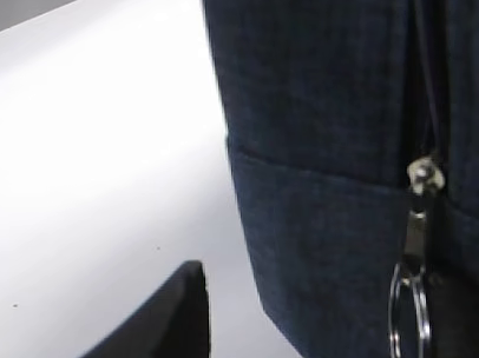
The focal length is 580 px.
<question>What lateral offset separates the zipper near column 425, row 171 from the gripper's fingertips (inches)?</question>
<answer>Roughly 0.8 in right for the zipper near column 425, row 171.</answer>
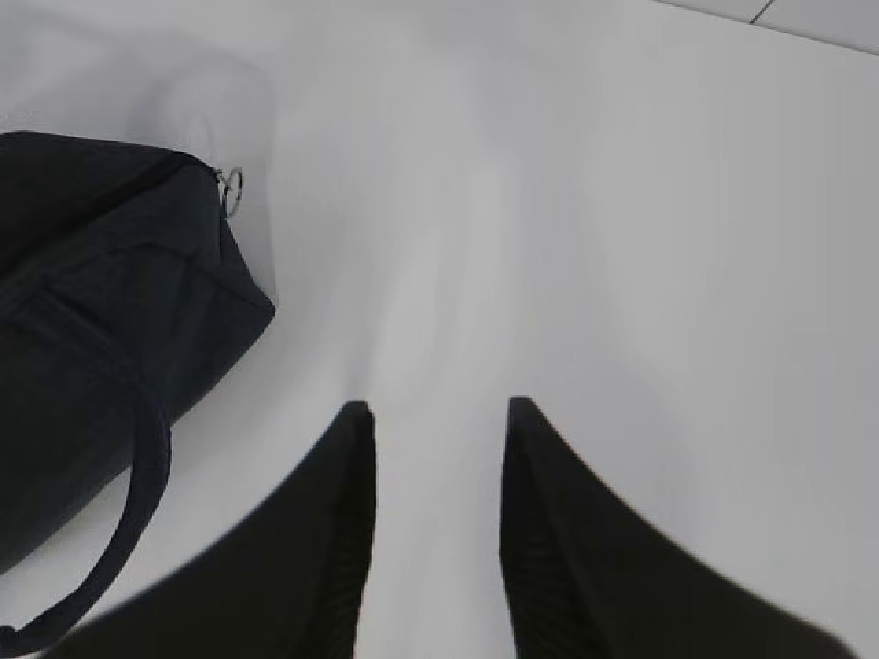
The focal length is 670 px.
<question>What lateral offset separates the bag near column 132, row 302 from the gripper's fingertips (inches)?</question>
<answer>Roughly 5.1 in left for the bag near column 132, row 302.</answer>
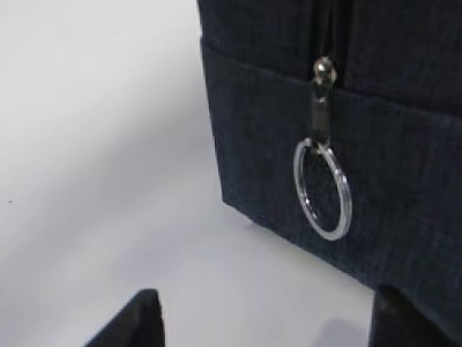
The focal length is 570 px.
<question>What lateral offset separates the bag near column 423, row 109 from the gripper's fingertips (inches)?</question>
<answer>Roughly 1.6 in right for the bag near column 423, row 109.</answer>
